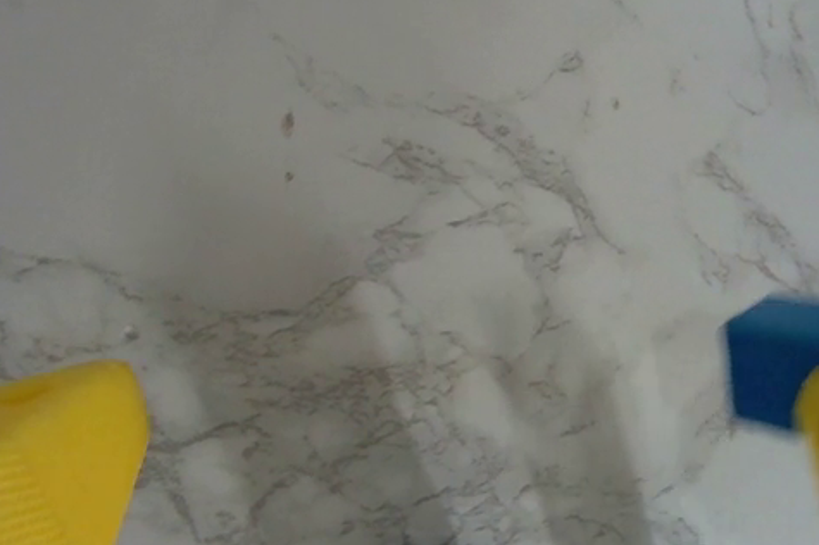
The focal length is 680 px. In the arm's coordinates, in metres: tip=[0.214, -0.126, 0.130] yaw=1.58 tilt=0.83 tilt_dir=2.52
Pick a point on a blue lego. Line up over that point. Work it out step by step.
Blue lego: at (802, 354)
Spot straight below the gripper: (260, 330)
Offset right in the picture ~ 0.119 m
Offset up in the picture ~ -0.003 m
Picture right, in the arm's axes = (cos(yaw), sin(yaw)) = (cos(1.58), sin(1.58)) = (-0.009, 1.000)
Picture up, in the arm's axes = (-sin(yaw), cos(yaw)) = (-1.000, -0.009)
Move = offset right * picture right + offset up * picture up = 0.119 * (-0.009, 1.000) + (-0.003) * (-1.000, -0.009) = (0.002, 0.119) m
New position = tip + move = (0.214, -0.126) + (0.002, 0.119) = (0.216, -0.007) m
Distance to move = sqrt(0.002**2 + 0.119**2) = 0.119 m
Lined up before moving (within 0.02 m)? 0.119 >= 0.02, so no
